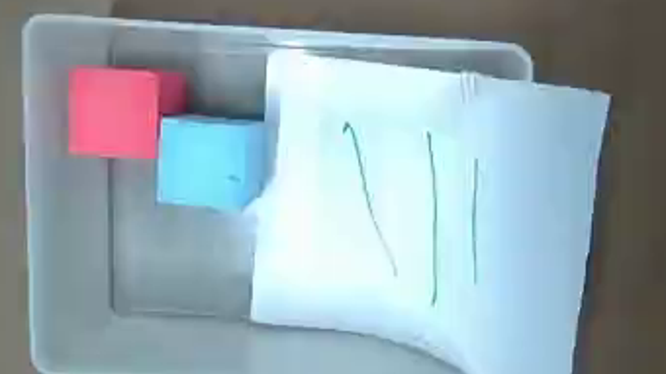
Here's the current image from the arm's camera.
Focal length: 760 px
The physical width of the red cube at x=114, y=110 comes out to 7 centimetres.
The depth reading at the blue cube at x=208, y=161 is 53 centimetres.
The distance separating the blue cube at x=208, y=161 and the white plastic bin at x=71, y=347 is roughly 17 centimetres.
